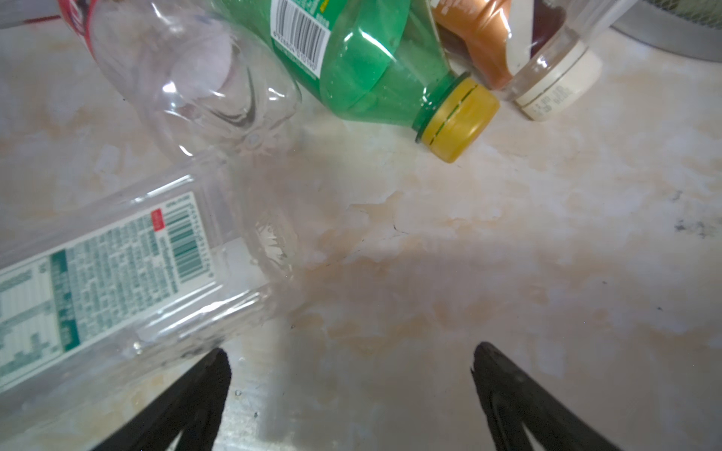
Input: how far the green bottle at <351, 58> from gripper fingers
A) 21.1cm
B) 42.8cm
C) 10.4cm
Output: C) 10.4cm
